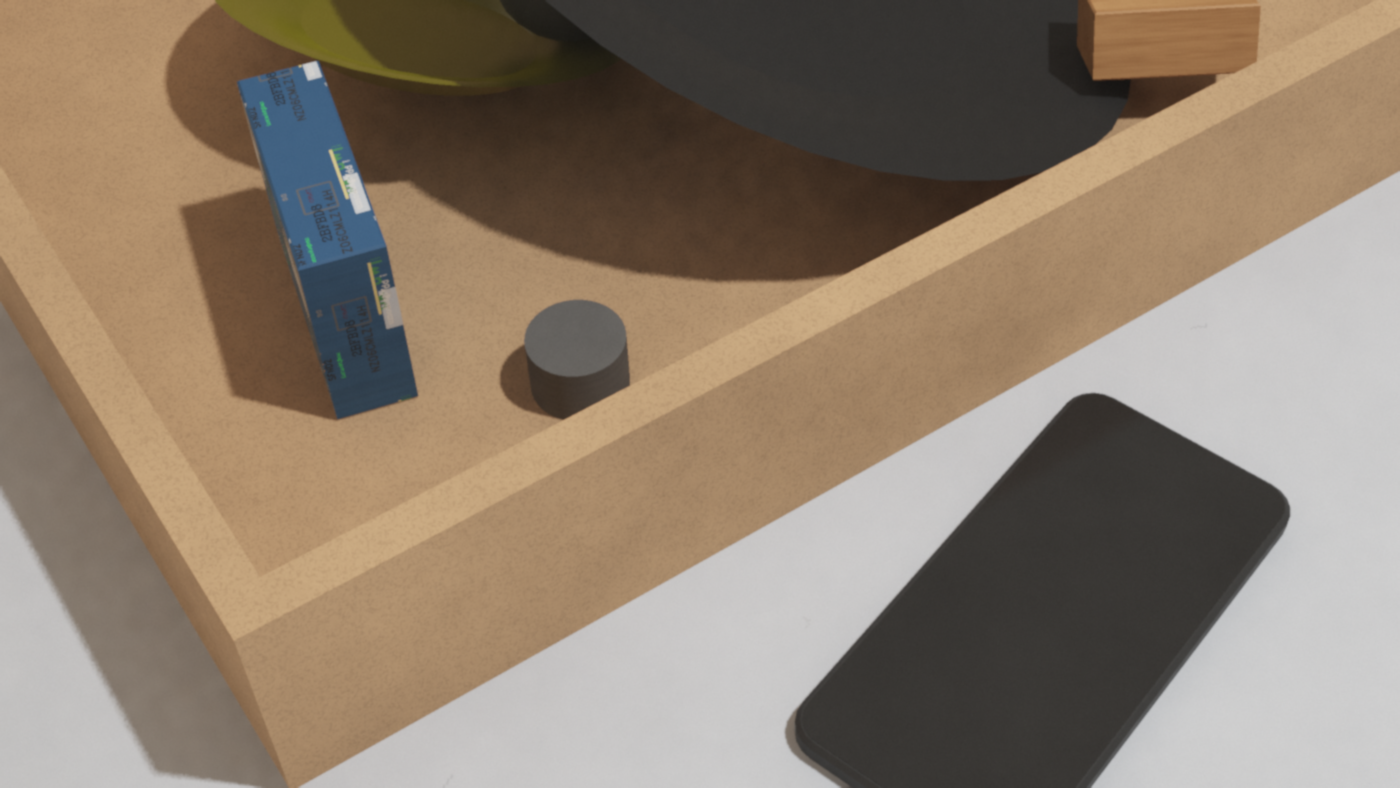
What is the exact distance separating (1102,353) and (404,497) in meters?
0.222

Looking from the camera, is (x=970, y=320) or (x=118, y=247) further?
(x=118, y=247)

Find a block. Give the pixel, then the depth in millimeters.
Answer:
[1167, 37], 666 millimeters

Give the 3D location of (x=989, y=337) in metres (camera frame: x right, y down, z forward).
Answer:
(0.086, -0.017, 0.593)

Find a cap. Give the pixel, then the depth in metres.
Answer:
(576,356), 0.603 metres

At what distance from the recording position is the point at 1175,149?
0.583m

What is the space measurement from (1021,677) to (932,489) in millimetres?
74

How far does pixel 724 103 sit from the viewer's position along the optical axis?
0.591 meters

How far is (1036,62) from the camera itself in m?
0.696

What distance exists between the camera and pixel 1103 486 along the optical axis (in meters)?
0.587

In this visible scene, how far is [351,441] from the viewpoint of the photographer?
0.612 meters

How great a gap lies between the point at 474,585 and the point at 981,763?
142 millimetres

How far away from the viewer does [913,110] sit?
652 millimetres

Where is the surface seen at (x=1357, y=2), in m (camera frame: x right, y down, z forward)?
(0.240, -0.143, 0.730)

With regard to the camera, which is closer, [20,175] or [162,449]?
[162,449]

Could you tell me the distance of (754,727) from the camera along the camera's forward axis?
54.8cm

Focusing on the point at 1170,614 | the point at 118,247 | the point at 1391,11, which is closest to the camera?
the point at 1170,614

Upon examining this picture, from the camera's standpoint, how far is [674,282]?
0.651 m

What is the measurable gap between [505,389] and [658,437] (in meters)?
0.108
